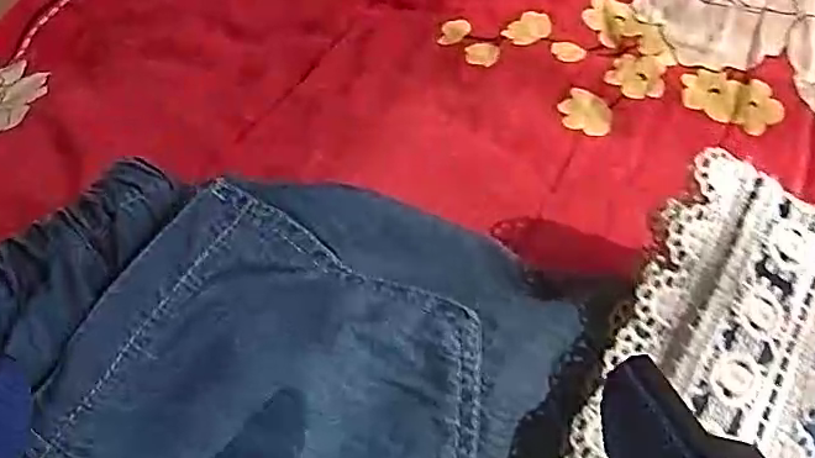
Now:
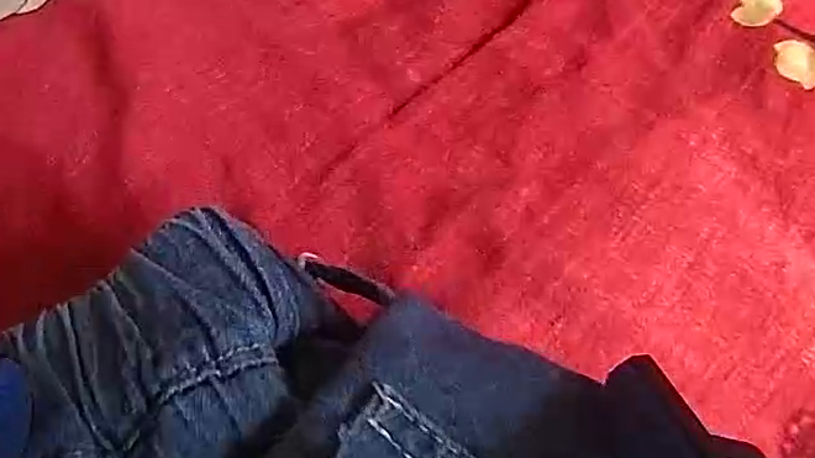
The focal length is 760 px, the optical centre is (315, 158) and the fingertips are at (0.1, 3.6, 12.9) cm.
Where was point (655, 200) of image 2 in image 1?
[394, 141]
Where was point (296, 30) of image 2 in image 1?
[179, 107]
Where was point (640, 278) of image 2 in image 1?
[388, 177]
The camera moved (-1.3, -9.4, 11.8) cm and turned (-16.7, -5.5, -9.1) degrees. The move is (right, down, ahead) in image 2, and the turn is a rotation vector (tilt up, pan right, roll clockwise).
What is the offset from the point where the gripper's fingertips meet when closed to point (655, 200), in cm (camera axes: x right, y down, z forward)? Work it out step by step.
In image 1: (394, 141)
Lens distortion: large, but it mostly cancels out here
Corrected for the turn = (394, 141) rotated by (16.7, 5.5, 9.1) degrees = (495, -70)
Disparity in y = -70 − 200 = -270 px
Pixels from centre = -70 − 158 = -228 px
Depth = (focal length × move down − pixels from centre × move ahead) / disparity = (760 × (-9.4) − (-228) × 11.8) / (-270) = (-7144 − (-2690.4)) / (-270) = -4453.6 / (-270) = 16.5 cm
Right of the camera ≈ 7.9 cm
Down from the camera ≈ 1.0 cm
From the fingertips = (right, down, depth) − fingertips = (7.9, 1.0, 16.5) − (0.1, 3.6, 12.9) = (7.8, -2.6, 3.6) cm
Would closing now pinch that exact spot? no
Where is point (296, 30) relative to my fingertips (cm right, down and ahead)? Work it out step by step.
In image 1: (179, 107)
Lens distortion: small
Corrected for the turn = (179, 107) rotated by (16.7, 5.5, 9.1) degrees = (275, -141)
Disparity in y = -141 − 30 = -171 px
Pixels from centre = -141 − 158 = -299 px
Depth = (focal length × move down − pixels from centre × move ahead) / disparity = (760 × (-9.4) − (-299) × 11.8) / (-171) = (-7144 − (-3528.2)) / (-171) = -3615.8 / (-171) = 21.1 cm
Right of the camera = (x − centre x) × depth / focal length = (296 − 315) × 21.1 / 760 = -0.5 cm
Down from the camera = (y − centre y) × depth / focal length = (30 − 158) × 21.1 / 760 = -3.6 cm
From the fingertips = (right, down, depth) − fingertips = (-0.5, -3.6, 21.1) − (0.1, 3.6, 12.9) = (-0.6, -7.2, 8.2) cm
Would closing now pinch that exact spot? no
